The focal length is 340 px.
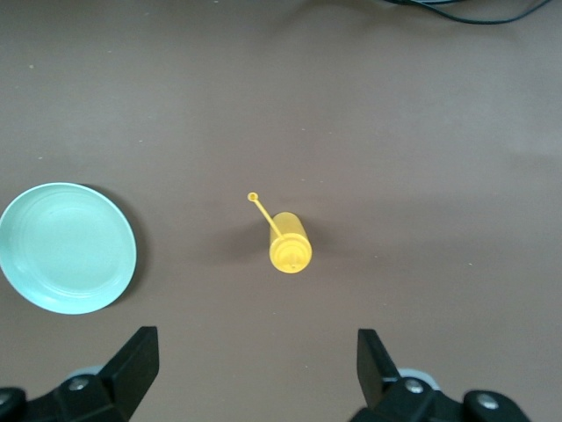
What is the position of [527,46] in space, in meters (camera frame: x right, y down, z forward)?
(0.356, -0.242, 0.491)

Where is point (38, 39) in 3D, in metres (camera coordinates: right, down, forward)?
(-0.339, -0.240, 0.467)

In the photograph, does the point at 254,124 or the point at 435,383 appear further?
the point at 435,383

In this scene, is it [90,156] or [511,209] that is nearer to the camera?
[90,156]

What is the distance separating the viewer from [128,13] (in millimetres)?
465

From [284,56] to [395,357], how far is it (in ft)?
1.663

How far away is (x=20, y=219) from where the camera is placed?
49.4cm

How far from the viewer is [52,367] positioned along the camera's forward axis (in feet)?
1.802

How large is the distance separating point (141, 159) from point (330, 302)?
14.34 inches

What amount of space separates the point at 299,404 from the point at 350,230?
0.314 m

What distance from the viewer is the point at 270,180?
0.510 metres

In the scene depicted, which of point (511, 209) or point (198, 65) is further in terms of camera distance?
point (511, 209)

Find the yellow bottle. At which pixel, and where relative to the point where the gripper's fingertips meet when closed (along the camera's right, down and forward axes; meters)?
(290, 243), offset (0.019, -0.026, 0.214)

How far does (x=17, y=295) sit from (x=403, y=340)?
0.622m

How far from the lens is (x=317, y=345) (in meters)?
0.558

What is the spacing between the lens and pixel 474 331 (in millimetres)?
563

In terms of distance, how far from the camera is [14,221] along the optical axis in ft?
1.612

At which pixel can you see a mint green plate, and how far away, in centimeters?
[66,248], 51.2 centimeters

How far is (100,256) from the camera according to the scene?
51.6 centimetres
